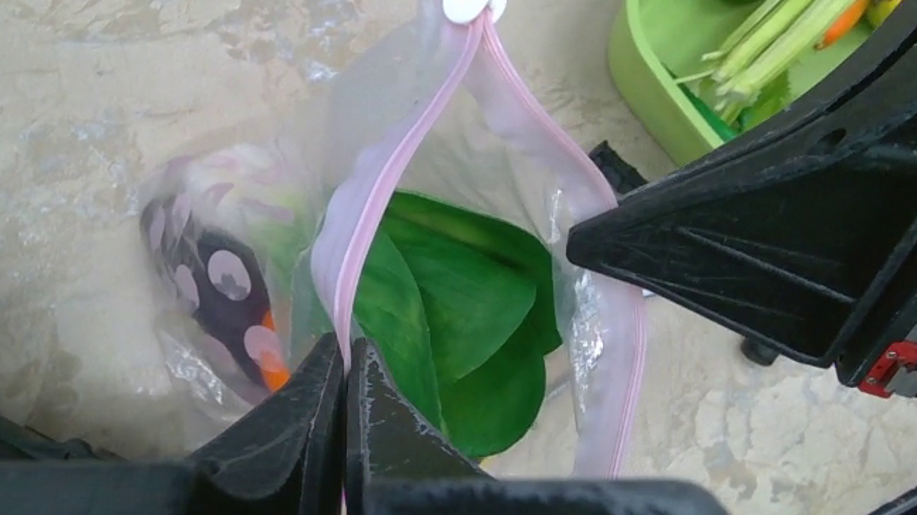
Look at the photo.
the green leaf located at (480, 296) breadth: 0.040 m
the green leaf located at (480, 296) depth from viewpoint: 0.225 m
